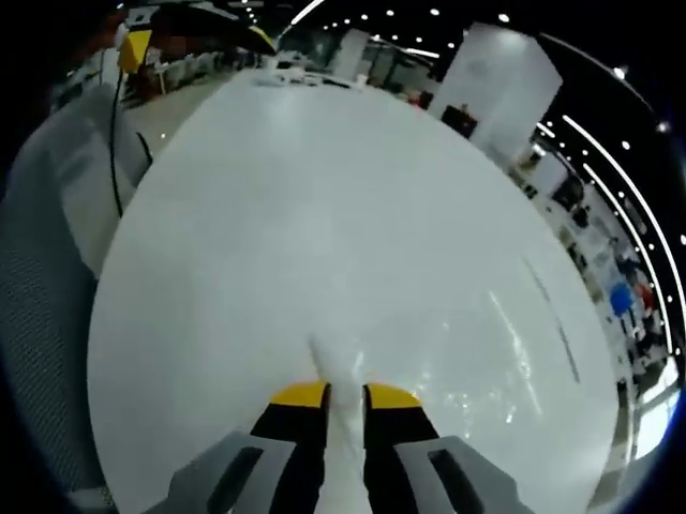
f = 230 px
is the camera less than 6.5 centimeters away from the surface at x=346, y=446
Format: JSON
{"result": false}
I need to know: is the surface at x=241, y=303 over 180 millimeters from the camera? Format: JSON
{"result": false}
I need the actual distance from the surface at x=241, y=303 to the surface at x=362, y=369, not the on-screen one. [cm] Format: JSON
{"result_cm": 9.0}
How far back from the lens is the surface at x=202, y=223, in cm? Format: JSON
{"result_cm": 16.3}
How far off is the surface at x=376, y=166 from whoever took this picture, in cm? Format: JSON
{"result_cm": 31.2}
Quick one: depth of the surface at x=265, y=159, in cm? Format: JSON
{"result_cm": 24.3}
